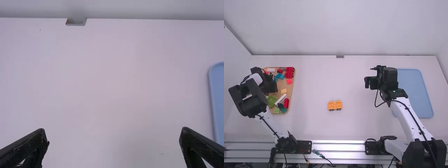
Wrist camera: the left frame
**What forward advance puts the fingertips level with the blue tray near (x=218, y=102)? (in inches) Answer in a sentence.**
The forward offset of the blue tray near (x=218, y=102) from the gripper's fingertips along the gripper's pointing direction is 6.5 inches.

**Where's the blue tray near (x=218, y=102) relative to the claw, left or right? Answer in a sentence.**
From the hand's current position, the blue tray near (x=218, y=102) is to the right.

